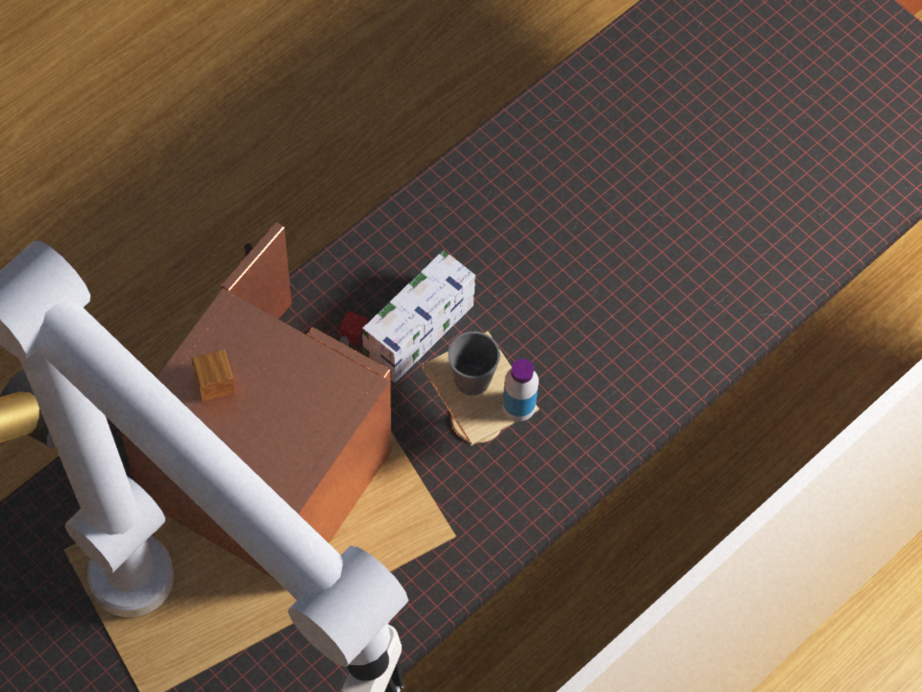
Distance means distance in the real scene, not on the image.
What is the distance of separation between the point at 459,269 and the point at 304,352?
0.319 metres

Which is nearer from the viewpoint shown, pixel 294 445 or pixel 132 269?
pixel 294 445

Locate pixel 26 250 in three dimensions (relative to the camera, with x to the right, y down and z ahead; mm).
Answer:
(-461, -101, 2378)

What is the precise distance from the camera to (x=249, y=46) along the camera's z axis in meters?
4.323

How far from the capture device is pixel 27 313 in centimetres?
233.8

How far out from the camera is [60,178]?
418.0 cm

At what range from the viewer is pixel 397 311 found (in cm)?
314.1

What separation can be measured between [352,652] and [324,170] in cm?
197.7

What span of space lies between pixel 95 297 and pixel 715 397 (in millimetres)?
1351

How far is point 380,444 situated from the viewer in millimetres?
3066

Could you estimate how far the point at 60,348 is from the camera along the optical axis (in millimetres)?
2351

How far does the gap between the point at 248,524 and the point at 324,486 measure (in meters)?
0.561

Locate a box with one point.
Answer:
(419, 315)

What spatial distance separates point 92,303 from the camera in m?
4.063

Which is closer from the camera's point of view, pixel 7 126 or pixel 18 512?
pixel 18 512

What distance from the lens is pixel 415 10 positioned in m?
4.370

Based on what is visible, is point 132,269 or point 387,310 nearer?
point 387,310

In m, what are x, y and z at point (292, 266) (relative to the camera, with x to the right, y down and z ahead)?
(-0.309, -0.145, 4.106)
